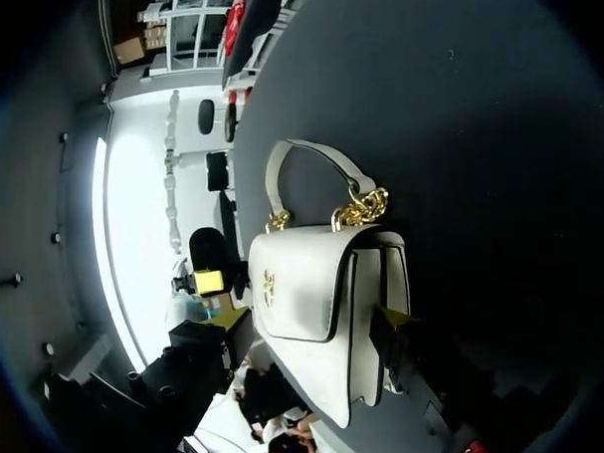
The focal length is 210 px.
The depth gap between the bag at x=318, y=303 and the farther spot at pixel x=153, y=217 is 1.923 meters.
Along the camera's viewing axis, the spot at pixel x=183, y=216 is 2.170 meters out.
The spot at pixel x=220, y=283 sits 0.217 meters from the camera.
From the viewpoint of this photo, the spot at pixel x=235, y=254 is 1.288 meters away.
